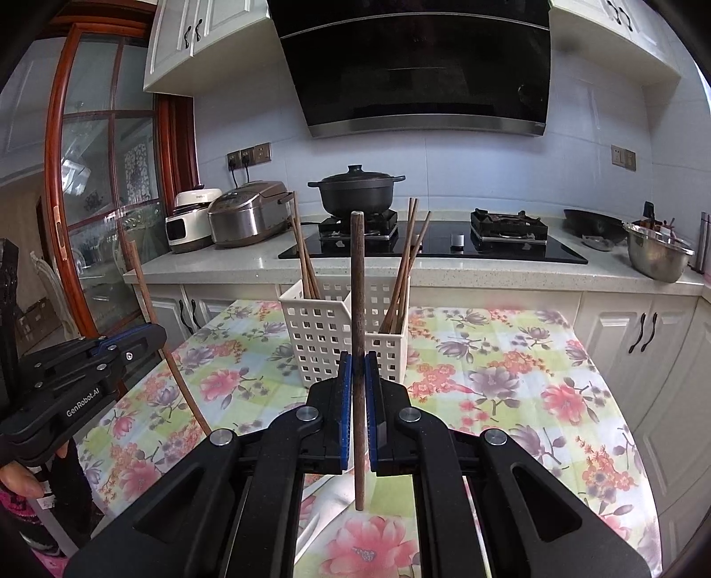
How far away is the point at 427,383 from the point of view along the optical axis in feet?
1.218

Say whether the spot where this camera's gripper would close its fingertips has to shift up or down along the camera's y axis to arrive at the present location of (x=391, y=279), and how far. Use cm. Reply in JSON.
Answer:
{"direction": "up", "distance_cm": 5.6}

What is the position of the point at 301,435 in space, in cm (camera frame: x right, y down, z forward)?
(-1.6, 4.1, 7.2)

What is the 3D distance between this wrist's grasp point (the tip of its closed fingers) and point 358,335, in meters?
0.020

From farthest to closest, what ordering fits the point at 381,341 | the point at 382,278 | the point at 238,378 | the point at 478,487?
the point at 238,378, the point at 382,278, the point at 381,341, the point at 478,487

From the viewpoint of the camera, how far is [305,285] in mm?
372

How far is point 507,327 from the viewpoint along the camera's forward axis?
1.556 ft

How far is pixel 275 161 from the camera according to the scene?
3.622 ft

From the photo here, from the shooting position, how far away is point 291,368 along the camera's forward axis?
43.0 centimetres

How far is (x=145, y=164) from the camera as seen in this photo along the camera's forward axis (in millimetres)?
1030

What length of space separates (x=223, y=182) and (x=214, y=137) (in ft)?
0.860

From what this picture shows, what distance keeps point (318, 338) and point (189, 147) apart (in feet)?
4.675

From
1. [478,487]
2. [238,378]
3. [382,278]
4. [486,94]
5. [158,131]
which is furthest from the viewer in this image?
[158,131]

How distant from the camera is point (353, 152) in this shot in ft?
3.333

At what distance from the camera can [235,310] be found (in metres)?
0.657

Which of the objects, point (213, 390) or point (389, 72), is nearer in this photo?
point (213, 390)

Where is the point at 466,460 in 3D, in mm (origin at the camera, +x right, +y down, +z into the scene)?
(32, 49, 65)

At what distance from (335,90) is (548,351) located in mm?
986

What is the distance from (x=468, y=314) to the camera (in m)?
0.537

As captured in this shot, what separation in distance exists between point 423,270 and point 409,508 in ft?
1.395

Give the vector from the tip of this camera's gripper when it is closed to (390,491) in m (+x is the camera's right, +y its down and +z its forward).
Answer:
(0.032, 0.164, 0.096)

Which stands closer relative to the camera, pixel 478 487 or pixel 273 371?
pixel 478 487

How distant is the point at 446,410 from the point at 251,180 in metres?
1.261

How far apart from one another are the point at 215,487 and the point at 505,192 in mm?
1174

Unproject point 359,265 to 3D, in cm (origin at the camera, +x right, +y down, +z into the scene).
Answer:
(0.1, -1.2, 11.8)

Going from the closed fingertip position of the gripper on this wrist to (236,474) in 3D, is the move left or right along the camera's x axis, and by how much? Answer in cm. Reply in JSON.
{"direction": "left", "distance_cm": 3.5}
